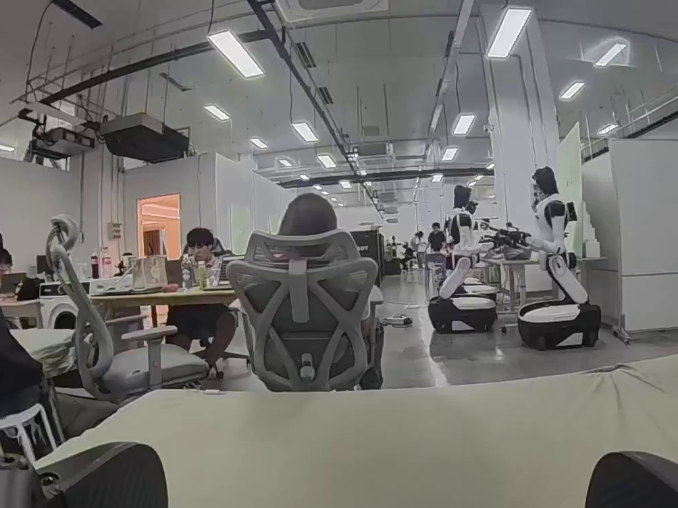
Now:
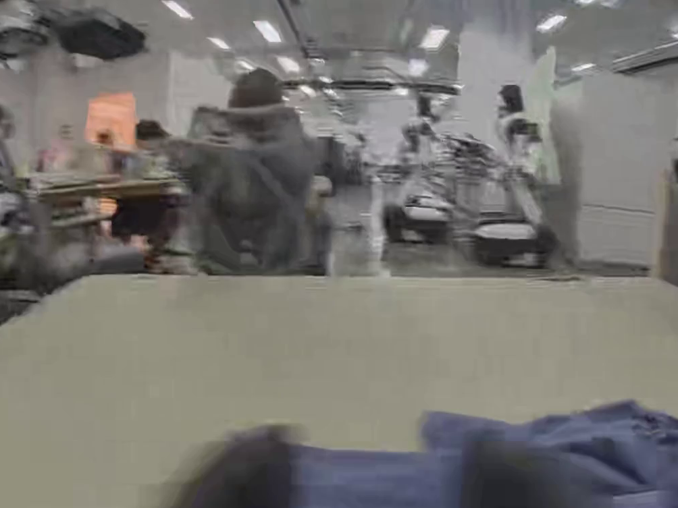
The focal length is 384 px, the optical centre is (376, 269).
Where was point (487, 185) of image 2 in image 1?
[529, 267]
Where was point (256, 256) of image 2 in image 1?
[316, 369]
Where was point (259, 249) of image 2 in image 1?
[318, 362]
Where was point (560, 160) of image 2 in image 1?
[598, 234]
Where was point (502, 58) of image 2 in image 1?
[530, 136]
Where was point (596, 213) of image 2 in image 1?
[638, 282]
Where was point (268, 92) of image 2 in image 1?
[320, 218]
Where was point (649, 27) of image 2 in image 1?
[665, 78]
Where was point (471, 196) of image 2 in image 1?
[514, 279]
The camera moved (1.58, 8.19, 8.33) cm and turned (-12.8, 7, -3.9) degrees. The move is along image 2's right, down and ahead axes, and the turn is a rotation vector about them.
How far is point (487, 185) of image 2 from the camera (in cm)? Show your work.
In image 1: (529, 267)
Lens distortion: too large to triangulate
Estimated depth ~ 368.5 cm
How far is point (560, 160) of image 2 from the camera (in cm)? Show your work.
In image 1: (598, 234)
Lens distortion: too large to triangulate
Estimated depth ~ 334.1 cm
